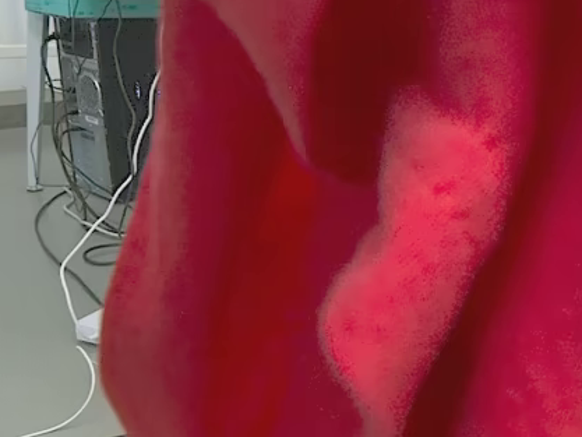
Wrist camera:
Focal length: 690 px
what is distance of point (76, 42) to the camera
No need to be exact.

78in.

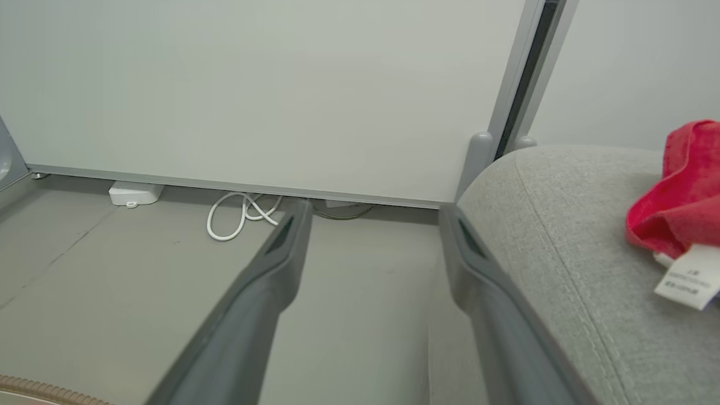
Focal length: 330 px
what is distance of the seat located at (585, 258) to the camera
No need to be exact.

7in.

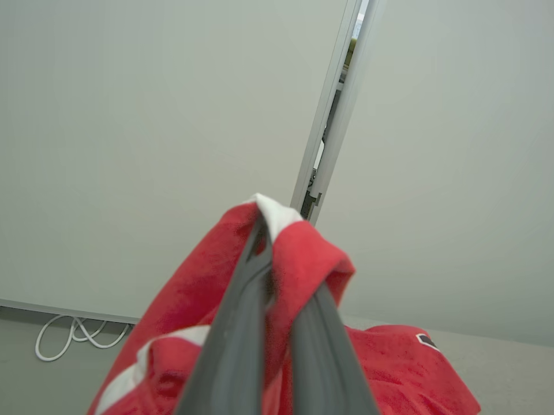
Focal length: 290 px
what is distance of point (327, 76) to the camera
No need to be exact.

23in.

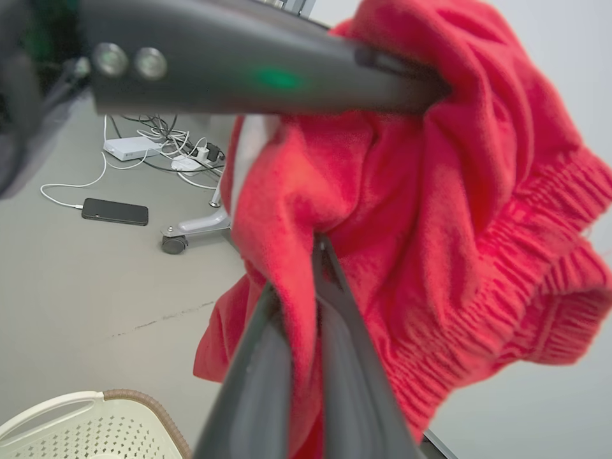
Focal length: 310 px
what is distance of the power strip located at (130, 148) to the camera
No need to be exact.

44in.

